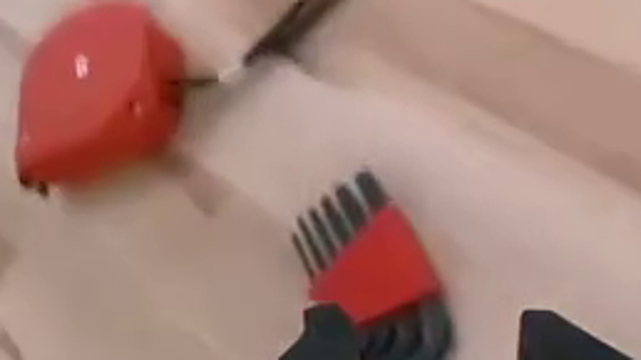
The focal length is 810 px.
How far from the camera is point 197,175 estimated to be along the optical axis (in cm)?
27.1

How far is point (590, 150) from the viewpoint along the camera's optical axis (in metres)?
0.210

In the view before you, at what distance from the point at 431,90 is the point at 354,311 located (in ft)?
0.227

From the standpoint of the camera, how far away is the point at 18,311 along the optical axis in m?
0.289

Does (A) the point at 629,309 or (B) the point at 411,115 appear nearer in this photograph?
(A) the point at 629,309

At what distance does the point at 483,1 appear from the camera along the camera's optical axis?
24.1cm

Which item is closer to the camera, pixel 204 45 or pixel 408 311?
pixel 408 311

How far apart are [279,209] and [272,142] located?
0.024 metres

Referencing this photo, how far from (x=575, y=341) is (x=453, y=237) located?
128 mm

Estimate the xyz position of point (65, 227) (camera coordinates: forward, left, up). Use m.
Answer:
(0.292, 0.090, -0.017)

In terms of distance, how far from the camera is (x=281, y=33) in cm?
27.3

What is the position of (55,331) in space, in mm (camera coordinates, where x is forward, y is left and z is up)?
(278, 89, -52)

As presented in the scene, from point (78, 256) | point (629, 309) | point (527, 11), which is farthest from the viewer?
point (78, 256)

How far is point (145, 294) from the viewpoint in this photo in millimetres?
265

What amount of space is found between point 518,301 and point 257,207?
3.52 inches

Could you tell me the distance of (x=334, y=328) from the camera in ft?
0.321

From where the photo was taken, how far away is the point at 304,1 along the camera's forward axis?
273 millimetres

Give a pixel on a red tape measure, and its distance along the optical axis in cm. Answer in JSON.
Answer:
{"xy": [103, 88], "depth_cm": 27.4}
